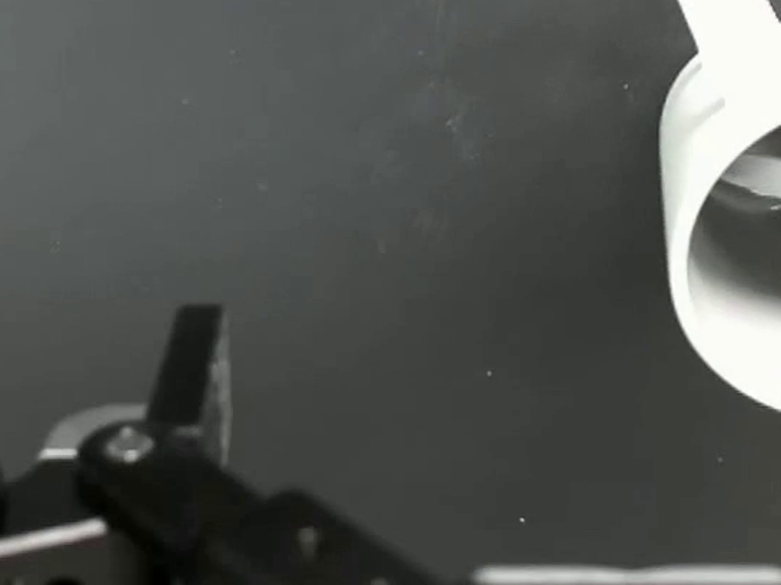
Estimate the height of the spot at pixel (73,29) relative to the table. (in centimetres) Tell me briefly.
It's 0.0 centimeters up.
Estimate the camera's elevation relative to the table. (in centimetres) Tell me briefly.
The camera is at 37.7 centimeters.
